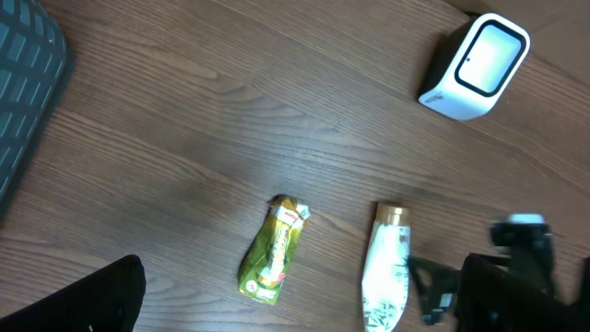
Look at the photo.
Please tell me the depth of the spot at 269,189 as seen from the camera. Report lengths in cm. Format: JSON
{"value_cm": 42.1}
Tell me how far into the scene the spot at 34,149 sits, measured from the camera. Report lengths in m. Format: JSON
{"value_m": 0.366}
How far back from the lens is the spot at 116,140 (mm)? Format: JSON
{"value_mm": 383}
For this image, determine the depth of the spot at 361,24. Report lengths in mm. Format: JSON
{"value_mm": 438}
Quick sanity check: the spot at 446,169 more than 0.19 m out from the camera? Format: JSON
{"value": true}
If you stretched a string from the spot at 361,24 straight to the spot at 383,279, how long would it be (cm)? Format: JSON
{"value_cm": 37.0}
